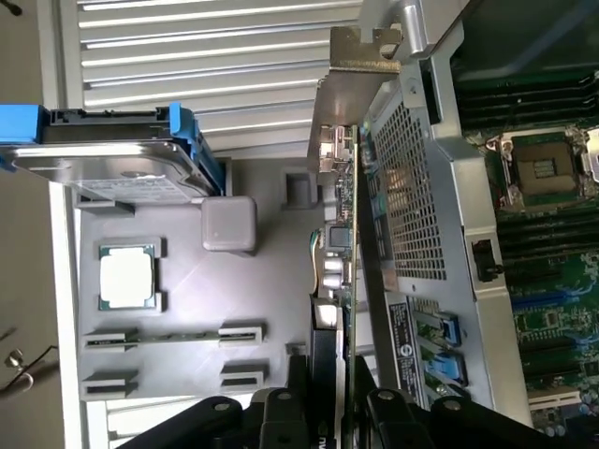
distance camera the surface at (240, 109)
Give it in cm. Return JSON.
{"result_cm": 35.2}
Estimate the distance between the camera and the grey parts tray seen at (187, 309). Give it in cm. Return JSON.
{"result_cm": 32.2}
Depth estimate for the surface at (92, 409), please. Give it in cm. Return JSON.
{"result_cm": 31.8}
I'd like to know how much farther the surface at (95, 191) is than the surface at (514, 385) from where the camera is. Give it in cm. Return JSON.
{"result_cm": 9.1}
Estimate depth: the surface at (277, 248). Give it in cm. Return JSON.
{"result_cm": 33.5}
